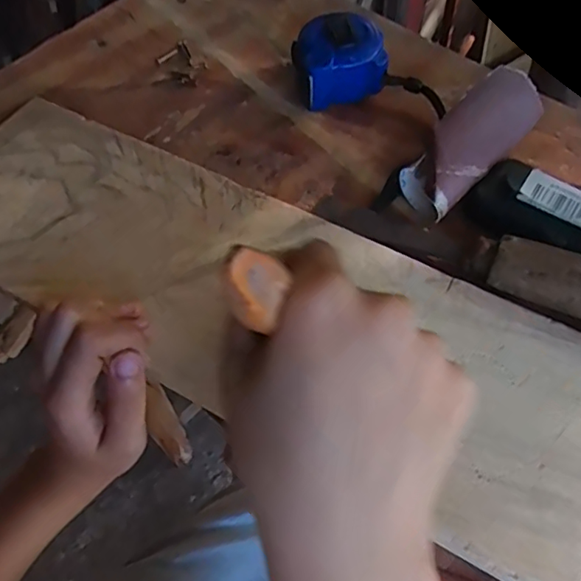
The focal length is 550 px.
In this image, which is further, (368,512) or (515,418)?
(515,418)

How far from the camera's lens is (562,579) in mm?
236

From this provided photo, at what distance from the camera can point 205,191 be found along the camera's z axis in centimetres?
34.4

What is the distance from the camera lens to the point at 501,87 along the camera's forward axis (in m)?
0.341

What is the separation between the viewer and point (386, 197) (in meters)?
0.354

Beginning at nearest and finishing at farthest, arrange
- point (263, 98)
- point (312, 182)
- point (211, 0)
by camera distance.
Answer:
point (312, 182) < point (263, 98) < point (211, 0)

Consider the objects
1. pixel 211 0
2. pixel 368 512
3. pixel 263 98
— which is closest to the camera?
pixel 368 512

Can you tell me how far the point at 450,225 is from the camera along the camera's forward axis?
33.6cm

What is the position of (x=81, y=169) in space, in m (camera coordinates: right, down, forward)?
(-0.134, -0.077, 0.354)

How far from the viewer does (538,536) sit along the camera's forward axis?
0.800 feet

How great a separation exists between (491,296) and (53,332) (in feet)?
0.754

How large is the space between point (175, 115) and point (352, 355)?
29.3 cm

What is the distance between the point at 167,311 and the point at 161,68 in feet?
0.724

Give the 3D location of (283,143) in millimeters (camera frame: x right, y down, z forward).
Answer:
(-5, -102, 382)

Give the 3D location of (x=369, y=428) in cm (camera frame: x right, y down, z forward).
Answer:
(2.3, 4.1, 16.3)

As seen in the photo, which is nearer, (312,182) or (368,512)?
(368,512)

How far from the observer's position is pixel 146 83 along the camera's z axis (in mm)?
415

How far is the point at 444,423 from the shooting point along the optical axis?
6.93 inches

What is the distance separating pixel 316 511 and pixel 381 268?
0.177 m

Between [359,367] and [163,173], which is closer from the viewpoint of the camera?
[359,367]

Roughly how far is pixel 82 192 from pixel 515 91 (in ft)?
0.907

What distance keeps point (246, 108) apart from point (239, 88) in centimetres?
2.0

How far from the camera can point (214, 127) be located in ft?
1.278
